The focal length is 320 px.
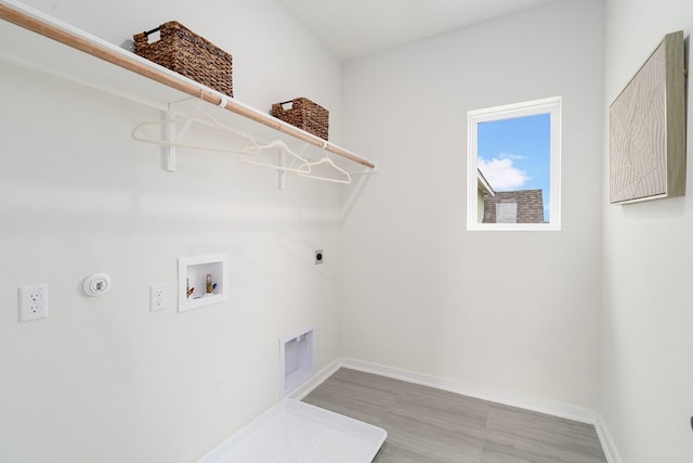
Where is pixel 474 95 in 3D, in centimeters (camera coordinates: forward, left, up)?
(252, -100, 106)

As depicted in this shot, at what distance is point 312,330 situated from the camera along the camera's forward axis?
269 cm

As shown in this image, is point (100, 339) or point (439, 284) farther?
point (439, 284)

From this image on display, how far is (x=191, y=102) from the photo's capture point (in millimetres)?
1440

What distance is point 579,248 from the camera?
2.21m

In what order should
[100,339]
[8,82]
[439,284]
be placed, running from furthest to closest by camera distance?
1. [439,284]
2. [100,339]
3. [8,82]

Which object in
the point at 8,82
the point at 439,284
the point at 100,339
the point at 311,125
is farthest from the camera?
the point at 439,284

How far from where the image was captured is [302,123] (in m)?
2.10

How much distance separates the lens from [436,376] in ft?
8.79

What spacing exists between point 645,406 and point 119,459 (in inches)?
89.3

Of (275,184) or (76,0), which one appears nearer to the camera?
(76,0)

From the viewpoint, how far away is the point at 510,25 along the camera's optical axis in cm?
239

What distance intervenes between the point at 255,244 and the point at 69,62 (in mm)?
1244

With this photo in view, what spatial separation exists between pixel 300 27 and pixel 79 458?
2852 mm

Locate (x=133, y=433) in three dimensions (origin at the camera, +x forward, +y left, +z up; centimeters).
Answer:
(141, 93, -88)

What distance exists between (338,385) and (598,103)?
2823 millimetres

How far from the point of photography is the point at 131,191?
4.61ft

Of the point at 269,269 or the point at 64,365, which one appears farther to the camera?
the point at 269,269

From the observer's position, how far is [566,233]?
2.25 m

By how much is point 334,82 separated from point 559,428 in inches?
125

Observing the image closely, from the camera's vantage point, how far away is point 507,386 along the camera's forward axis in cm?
243

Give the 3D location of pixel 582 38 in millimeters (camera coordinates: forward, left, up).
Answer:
(2176, -1589, 1301)

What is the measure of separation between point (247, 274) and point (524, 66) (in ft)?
8.03
